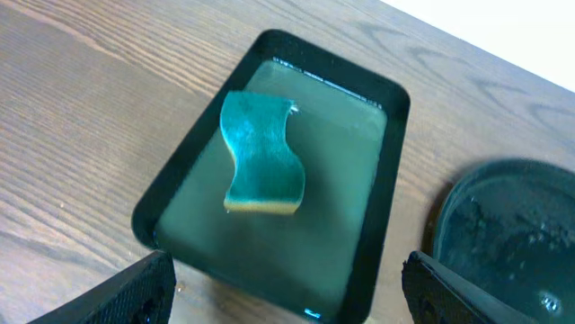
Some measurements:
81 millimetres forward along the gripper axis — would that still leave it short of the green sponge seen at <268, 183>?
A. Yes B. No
A
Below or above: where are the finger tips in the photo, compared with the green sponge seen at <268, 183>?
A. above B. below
B
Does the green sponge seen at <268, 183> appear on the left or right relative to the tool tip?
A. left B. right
A
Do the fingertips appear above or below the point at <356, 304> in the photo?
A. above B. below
A
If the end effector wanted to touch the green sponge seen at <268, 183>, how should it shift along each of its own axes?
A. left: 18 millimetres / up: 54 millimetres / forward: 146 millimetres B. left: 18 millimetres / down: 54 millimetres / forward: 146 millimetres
B
